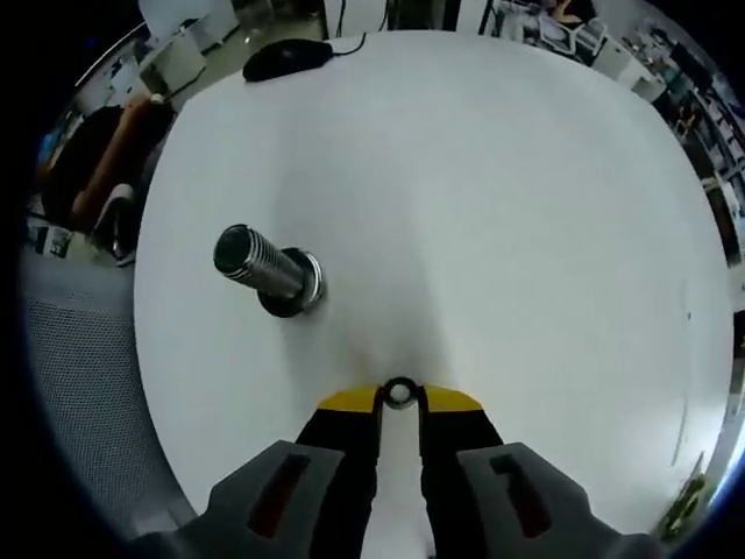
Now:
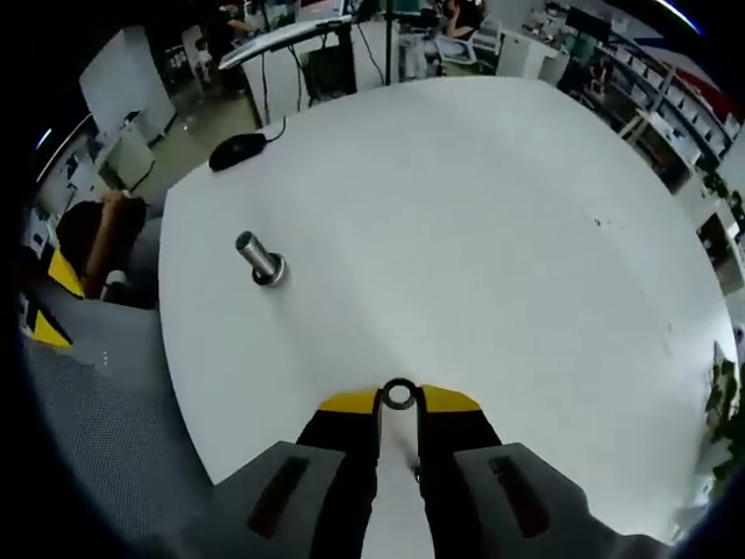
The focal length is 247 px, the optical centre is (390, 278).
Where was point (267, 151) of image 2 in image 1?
[329, 66]
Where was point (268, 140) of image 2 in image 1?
[335, 53]
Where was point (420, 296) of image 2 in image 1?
[520, 388]
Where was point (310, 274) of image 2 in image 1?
[362, 302]
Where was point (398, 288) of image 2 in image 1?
[497, 369]
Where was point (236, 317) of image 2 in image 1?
[227, 332]
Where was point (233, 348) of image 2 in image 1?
[219, 378]
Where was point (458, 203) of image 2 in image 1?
[595, 247]
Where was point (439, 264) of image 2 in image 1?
[556, 343]
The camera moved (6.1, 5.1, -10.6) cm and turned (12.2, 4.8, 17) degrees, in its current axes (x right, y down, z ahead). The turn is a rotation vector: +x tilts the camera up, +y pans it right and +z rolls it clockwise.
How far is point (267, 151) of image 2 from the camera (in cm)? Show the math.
In image 1: (329, 66)
Lens distortion: too large to triangulate
Depth ≈ 32.8 cm
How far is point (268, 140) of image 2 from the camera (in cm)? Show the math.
In image 1: (335, 53)
Lens distortion: too large to triangulate
Depth ≈ 34.0 cm
